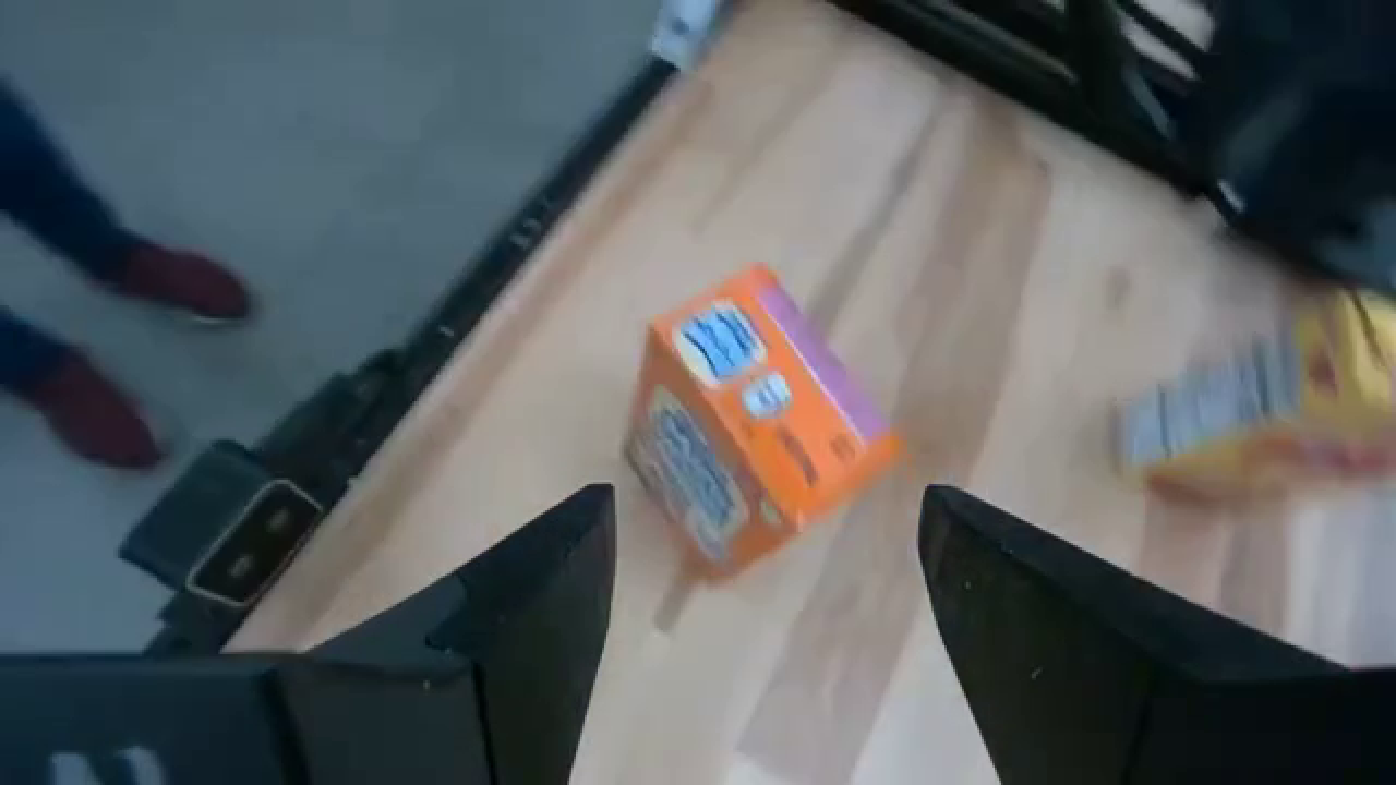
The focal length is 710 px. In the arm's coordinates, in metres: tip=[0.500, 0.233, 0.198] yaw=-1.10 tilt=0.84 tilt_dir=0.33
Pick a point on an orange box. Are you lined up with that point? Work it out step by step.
Orange box: pixel (757, 443)
Going straight down, the gripper lands at: (656, 660)
Error right in the picture ≈ 0.016 m
Error up in the picture ≈ 0.044 m
Picture right, in the arm's axes = (cos(yaw), sin(yaw)) = (cos(-1.10), sin(-1.10)) = (0.454, -0.891)
Picture up, in the arm's axes = (-sin(yaw), cos(yaw)) = (0.891, 0.454)
Move = error right · picture right + error up · picture up = 0.016 · (0.454, -0.891) + 0.044 · (0.891, 0.454) = (0.046, 0.006) m
Target = tip + move = (0.500, 0.233) + (0.046, 0.006) = (0.546, 0.239) m
Distance to move = √(0.046² + 0.006²) = 0.046 m
Lined up (within 0.02 m)? 0.046 ≥ 0.02, so no
